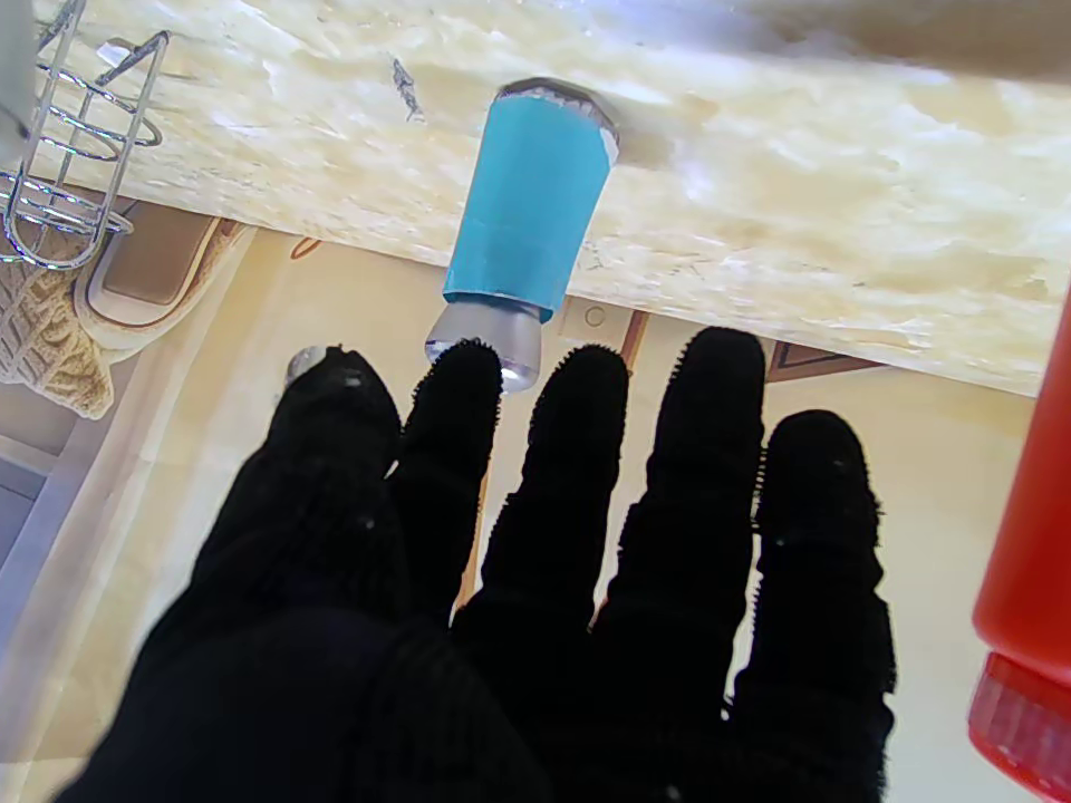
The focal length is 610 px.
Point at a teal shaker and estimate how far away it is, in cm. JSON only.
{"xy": [526, 223], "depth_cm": 18.0}
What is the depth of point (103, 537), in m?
0.493
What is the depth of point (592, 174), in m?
0.187
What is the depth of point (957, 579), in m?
0.343
